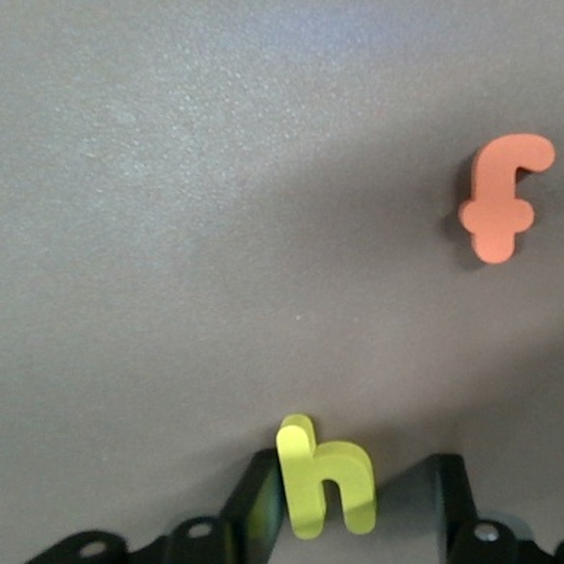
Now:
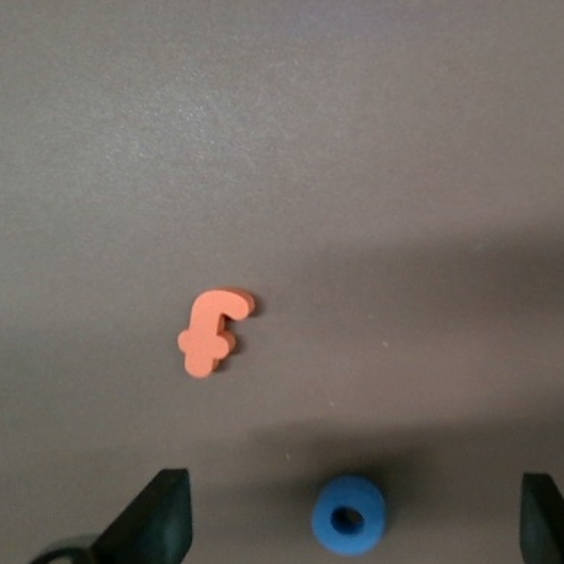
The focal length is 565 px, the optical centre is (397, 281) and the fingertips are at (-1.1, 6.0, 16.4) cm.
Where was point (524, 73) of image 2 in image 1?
out of view
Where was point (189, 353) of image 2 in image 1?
[480, 232]
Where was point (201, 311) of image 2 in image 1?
[490, 169]
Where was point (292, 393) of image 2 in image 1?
out of view
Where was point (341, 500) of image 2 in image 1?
out of view
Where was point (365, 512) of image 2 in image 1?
out of view
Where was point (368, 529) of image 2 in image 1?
out of view
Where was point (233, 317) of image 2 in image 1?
[533, 170]
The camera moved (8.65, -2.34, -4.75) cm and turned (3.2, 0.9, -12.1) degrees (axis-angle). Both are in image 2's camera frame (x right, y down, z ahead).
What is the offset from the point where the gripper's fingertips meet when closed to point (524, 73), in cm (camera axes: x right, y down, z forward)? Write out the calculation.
Match in image 1: out of view, so can't triangulate
Depth ≈ 17.4 cm
Right of the camera = (x − centre x) × depth / focal length = (524 − 397) × 17.4 / 565 = 3.9 cm
Down from the camera = (y − centre y) × depth / focal length = (73 − 281) × 17.4 / 565 = -6.4 cm
Offset = (right, down, depth) − fingertips = (3.9, -6.4, 17.4) − (-1.1, 6.0, 16.4) = (5.0, -12.4, 1.0) cm
Between the fingers? no
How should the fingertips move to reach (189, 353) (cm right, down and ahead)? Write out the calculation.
Match in image 1: (480, 232)
Lens distortion: small
Without the rotation = (480, 232) rotated by (-3.2, -0.9, 12.1) degrees = (476, 281)
Disparity in x = 476 − 189 = 287 px
Pixels from centre = 476 − 397 = 79 px
Depth = (focal length × move right − pixels from centre × move ahead) / disparity = (565 × 8.65 − 79 × (-4.75)) / 287 = (4887.25 − (-375.25)) / 287 = 5262.5 / 287 = 18.3 cm
Right of the camera = (x − centre x) × depth / focal length = (189 − 397) × 18.3 / 565 = -6.7 cm
Down from the camera = (y − centre y) × depth / focal length = (353 − 281) × 18.3 / 565 = 2.3 cm
Offset = (right, down, depth) − fingertips = (-6.7, 2.3, 18.3) − (-1.1, 6.0, 16.4) = (-5.6, -3.7, 1.9) cm
Between the fingers? no
